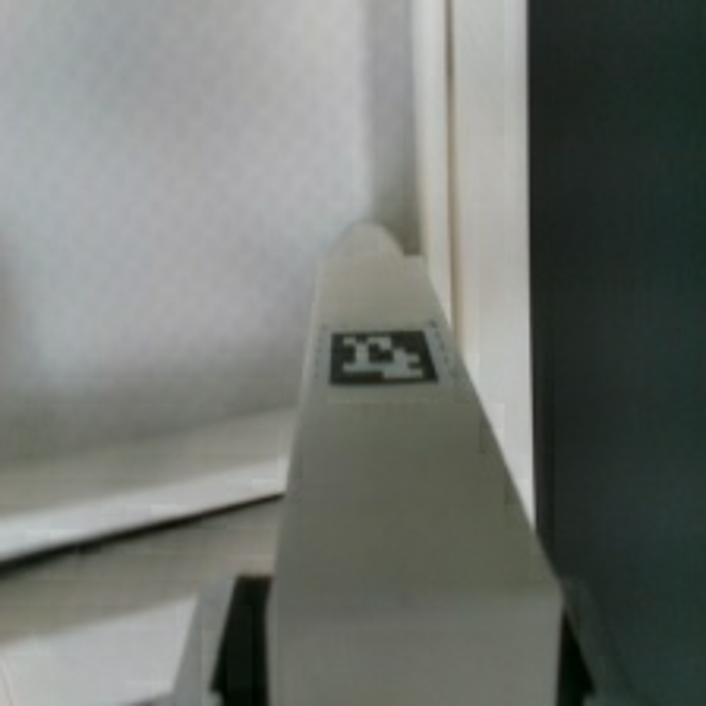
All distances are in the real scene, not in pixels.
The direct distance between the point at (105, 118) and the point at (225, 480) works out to 79 mm.
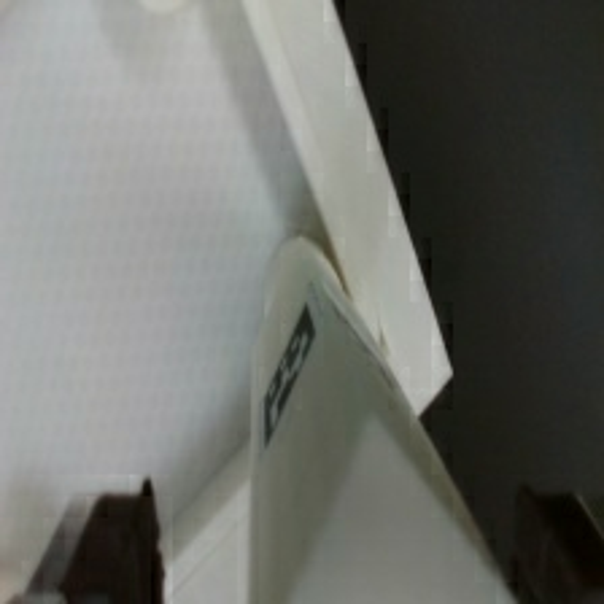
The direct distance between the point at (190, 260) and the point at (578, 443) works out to 204 mm.
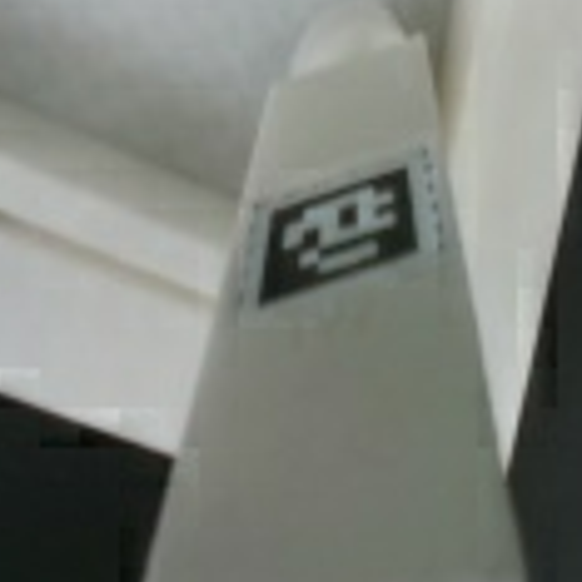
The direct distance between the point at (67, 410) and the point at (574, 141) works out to 118 mm.
